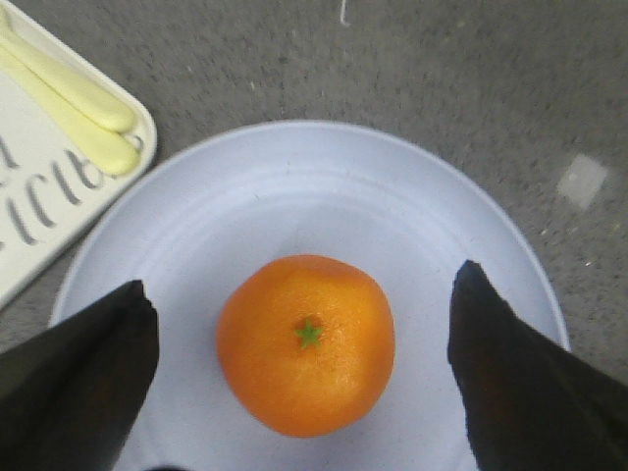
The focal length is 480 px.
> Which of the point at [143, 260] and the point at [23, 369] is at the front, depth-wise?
the point at [23, 369]
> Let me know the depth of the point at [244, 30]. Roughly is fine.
32 cm
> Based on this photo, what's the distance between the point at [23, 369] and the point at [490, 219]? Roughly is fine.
22 cm
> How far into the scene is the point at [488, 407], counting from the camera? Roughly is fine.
9 cm
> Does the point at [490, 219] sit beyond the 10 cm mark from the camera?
yes
